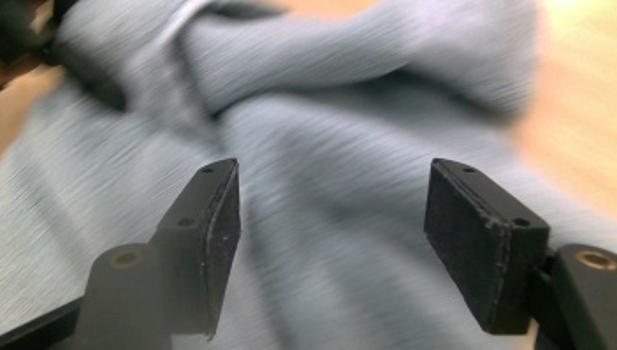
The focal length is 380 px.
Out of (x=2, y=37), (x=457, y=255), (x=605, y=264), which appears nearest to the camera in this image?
(x=605, y=264)

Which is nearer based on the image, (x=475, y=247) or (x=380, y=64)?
(x=475, y=247)

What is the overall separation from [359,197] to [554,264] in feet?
0.365

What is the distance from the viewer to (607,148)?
19.1cm

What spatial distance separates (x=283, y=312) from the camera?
0.165 meters

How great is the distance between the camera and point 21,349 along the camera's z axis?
0.057m

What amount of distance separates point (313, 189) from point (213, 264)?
0.112 metres

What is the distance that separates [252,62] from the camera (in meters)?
0.207

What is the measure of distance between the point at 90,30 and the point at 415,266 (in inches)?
7.87

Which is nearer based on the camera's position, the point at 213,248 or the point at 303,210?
the point at 213,248

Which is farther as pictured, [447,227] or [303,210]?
[303,210]

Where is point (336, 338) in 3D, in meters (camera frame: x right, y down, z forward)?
(0.011, 0.065, 0.155)

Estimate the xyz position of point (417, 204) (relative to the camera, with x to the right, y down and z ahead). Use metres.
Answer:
(0.047, 0.013, 0.168)

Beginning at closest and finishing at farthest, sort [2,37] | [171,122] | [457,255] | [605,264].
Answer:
[605,264], [457,255], [2,37], [171,122]

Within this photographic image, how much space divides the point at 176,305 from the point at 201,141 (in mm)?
153

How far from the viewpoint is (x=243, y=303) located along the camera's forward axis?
16.8 centimetres

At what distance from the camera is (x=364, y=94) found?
0.224 meters

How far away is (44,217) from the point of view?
0.207 m

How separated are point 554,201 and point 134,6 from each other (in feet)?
0.762

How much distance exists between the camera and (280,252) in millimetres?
177

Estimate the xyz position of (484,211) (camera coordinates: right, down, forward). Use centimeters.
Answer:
(3.5, 0.7, 7.7)

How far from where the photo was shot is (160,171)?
0.205m

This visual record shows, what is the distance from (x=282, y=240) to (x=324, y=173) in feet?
0.122
